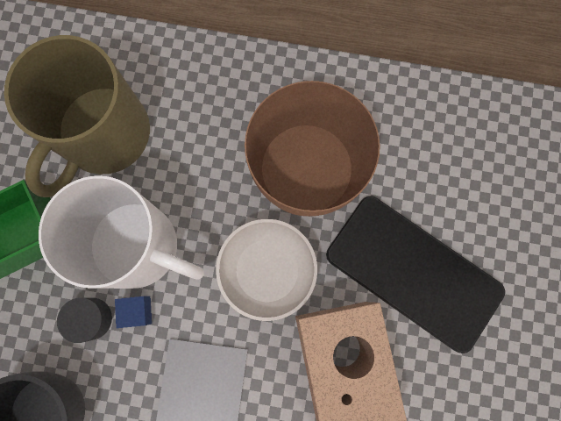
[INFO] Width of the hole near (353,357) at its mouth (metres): 0.030
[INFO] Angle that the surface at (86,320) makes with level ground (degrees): 0
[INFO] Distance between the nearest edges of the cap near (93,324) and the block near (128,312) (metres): 0.010
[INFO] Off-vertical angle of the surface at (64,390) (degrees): 3
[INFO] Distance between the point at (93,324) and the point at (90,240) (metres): 0.073
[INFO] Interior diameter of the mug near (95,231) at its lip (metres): 0.074
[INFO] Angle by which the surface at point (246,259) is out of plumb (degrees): 90
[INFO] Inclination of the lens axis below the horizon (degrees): 81
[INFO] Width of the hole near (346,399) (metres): 0.008
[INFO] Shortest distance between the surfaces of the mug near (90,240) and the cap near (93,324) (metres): 0.016
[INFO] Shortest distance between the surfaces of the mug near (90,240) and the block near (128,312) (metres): 0.008
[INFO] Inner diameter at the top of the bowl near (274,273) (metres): 0.077
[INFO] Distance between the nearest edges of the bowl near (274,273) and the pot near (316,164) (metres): 0.009
